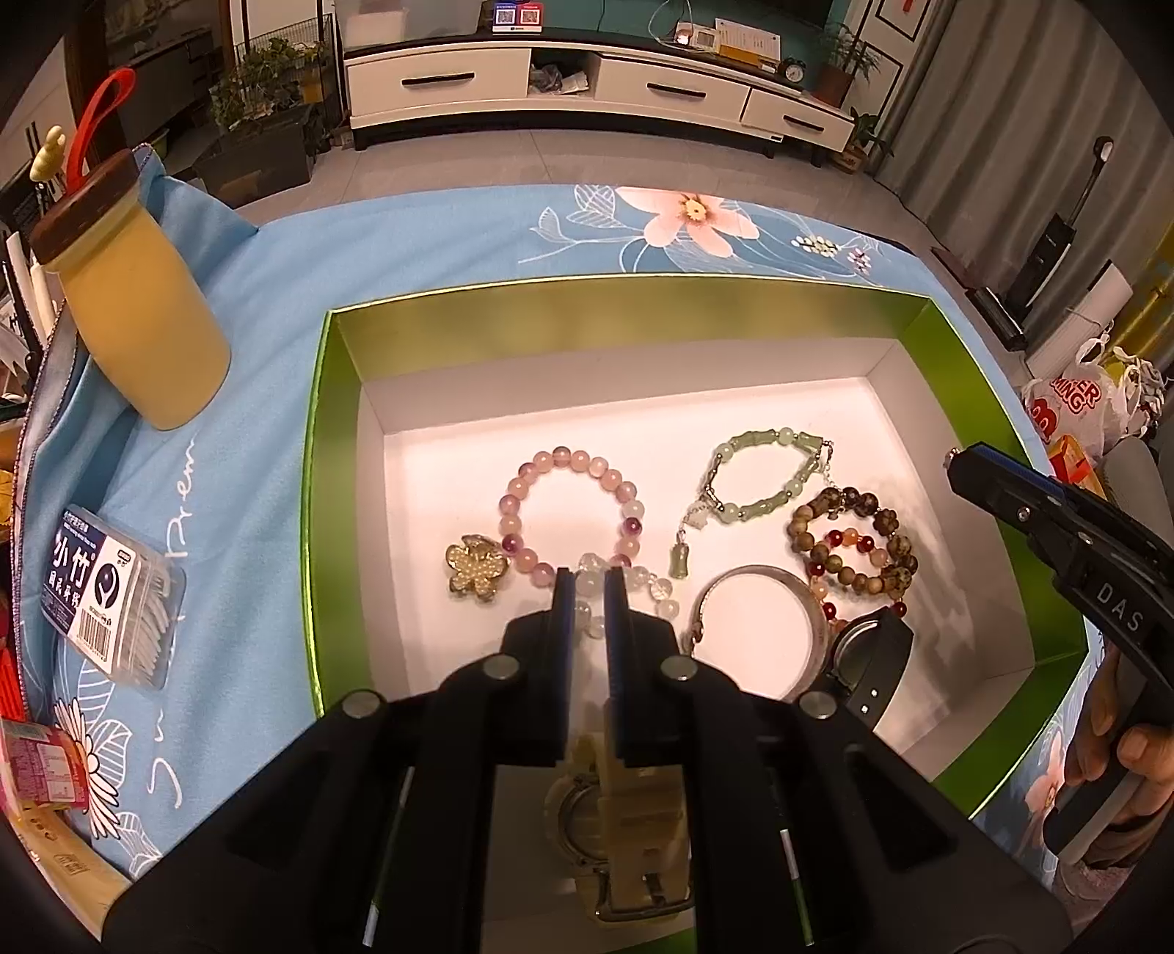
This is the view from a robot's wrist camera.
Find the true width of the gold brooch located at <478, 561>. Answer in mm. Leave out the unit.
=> 21
